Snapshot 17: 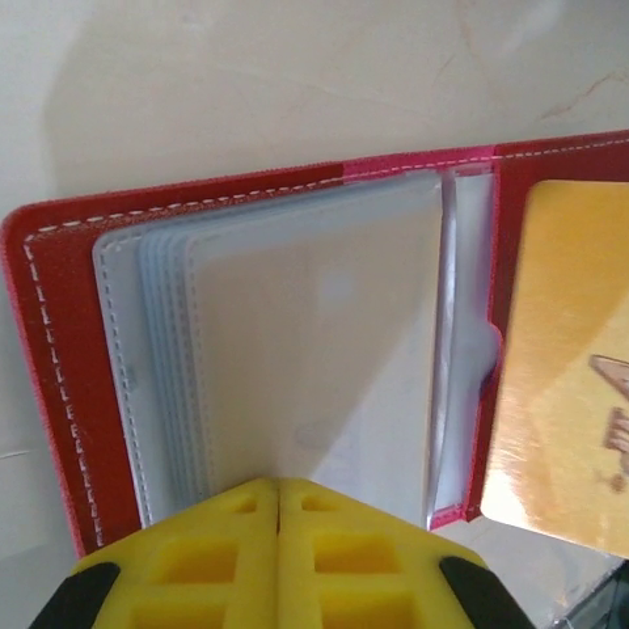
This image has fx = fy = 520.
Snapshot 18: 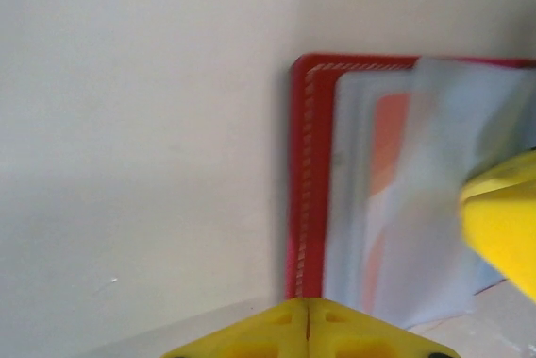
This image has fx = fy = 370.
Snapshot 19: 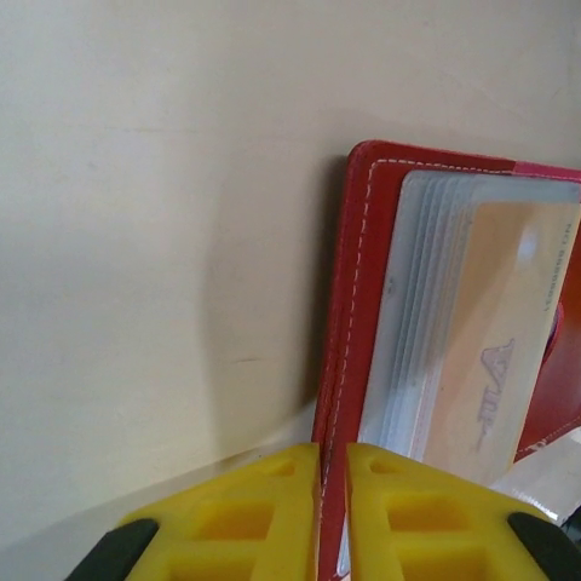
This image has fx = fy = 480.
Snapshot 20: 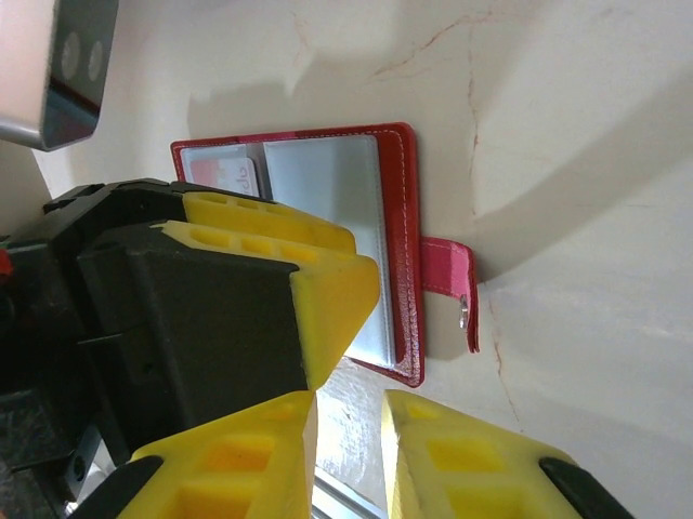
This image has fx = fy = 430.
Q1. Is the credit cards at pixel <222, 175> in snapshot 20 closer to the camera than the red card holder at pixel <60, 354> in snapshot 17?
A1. No.

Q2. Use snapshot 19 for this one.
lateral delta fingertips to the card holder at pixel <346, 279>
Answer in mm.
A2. 2 millimeters right.

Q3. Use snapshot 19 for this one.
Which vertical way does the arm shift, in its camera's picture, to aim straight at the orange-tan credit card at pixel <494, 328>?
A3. Up.

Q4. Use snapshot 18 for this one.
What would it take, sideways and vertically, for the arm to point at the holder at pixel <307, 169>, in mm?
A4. 0 millimeters left, 32 millimeters up.

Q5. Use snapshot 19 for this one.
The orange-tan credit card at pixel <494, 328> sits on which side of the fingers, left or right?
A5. Right.

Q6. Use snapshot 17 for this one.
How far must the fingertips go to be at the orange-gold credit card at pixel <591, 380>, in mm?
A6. 74 millimeters.

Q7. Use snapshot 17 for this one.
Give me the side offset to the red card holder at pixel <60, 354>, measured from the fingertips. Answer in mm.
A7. 32 millimeters left.

